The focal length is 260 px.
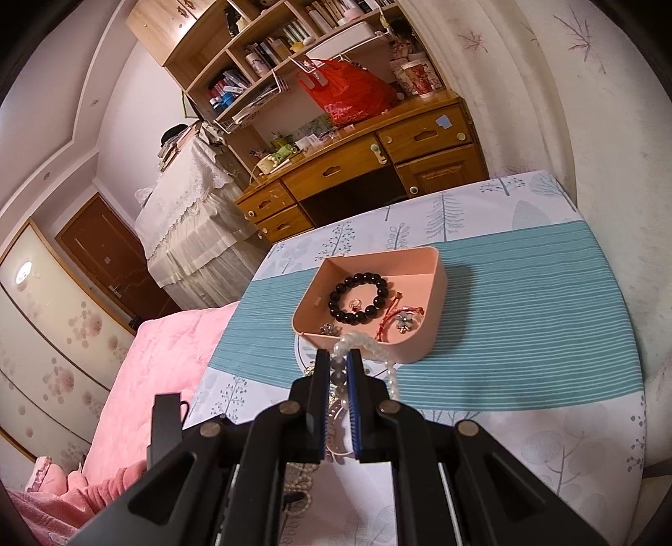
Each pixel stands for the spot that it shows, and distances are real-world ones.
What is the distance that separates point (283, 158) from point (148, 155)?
1.507m

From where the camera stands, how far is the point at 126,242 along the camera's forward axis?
2.522 meters

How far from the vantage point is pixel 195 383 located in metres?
0.683

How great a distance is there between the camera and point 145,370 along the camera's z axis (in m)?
1.037

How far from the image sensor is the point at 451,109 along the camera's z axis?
2.157 ft

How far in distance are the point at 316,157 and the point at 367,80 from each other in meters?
0.413

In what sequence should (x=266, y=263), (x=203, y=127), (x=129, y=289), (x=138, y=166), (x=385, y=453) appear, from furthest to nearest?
(x=129, y=289) > (x=138, y=166) > (x=203, y=127) > (x=266, y=263) > (x=385, y=453)

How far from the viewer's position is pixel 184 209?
1.407m

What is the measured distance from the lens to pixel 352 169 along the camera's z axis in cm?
96.5

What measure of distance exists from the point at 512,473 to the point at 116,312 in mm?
3674

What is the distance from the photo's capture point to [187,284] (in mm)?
1860

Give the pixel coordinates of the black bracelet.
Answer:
(360, 296)

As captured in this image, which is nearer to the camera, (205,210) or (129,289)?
(205,210)

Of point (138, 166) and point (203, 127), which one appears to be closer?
point (203, 127)

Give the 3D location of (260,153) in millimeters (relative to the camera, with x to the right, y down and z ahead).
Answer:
(-468, -822, 1357)

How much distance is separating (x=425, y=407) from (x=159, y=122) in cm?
232.9

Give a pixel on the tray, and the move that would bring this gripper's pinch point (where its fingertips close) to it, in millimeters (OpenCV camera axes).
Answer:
(432, 323), offset (94, -3, 113)

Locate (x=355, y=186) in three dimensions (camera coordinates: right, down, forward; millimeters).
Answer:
(102, -581, 1375)

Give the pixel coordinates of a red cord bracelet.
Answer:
[399, 318]

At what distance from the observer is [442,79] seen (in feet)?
2.551
